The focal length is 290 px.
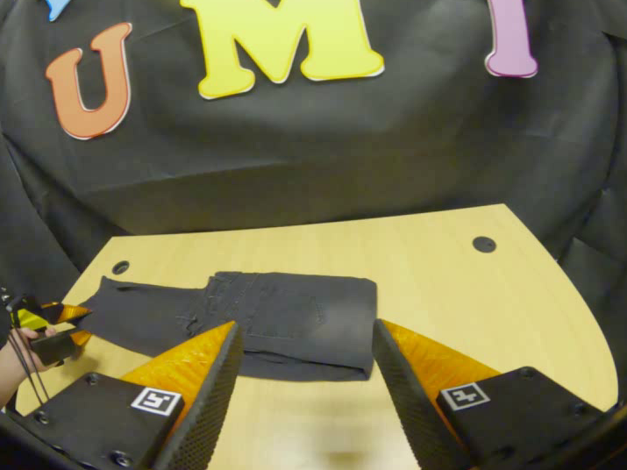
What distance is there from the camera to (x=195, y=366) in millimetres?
100

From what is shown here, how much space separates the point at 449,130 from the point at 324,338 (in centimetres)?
49.1

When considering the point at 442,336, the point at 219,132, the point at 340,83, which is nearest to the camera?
the point at 442,336

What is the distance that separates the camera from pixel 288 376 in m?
0.355

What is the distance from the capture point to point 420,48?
376mm

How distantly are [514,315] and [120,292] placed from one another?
0.775 m

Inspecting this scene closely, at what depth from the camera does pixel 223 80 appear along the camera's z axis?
43.2 cm

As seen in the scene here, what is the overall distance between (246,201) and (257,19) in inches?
17.29

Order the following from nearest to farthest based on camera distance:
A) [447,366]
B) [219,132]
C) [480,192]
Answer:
[447,366], [219,132], [480,192]

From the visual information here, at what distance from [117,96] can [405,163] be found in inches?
25.97

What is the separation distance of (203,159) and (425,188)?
49.0 centimetres

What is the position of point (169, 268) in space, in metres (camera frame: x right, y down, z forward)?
(-0.335, 0.096, 0.593)

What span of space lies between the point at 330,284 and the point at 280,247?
18.6 cm

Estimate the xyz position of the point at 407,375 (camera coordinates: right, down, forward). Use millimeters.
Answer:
(37, 63, 93)

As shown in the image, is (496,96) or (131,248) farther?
(131,248)

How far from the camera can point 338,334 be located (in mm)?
385

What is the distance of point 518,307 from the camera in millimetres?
371

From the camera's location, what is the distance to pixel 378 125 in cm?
48.2

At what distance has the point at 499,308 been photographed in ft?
1.259

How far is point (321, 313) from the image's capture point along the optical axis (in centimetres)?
41.7

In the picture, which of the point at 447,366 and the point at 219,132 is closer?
the point at 447,366

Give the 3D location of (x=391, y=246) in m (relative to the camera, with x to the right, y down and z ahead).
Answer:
(0.160, 0.029, 0.560)

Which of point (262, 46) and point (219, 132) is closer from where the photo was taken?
point (262, 46)
